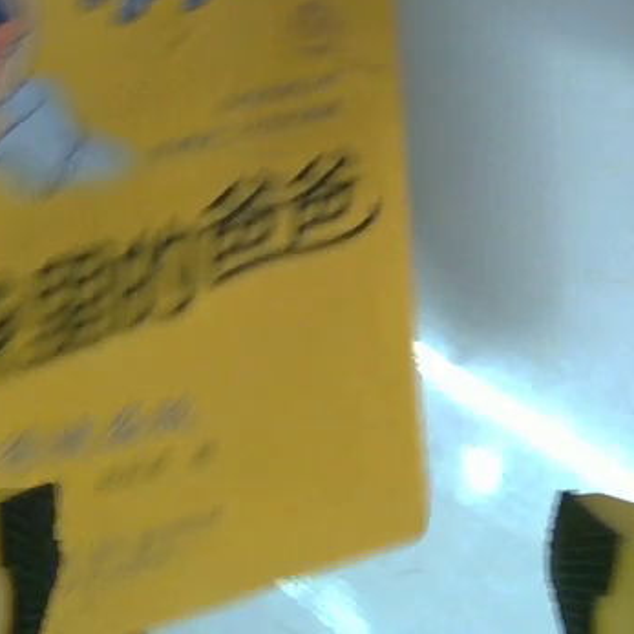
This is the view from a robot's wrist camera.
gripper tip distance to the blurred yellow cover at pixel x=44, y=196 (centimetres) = 6.2
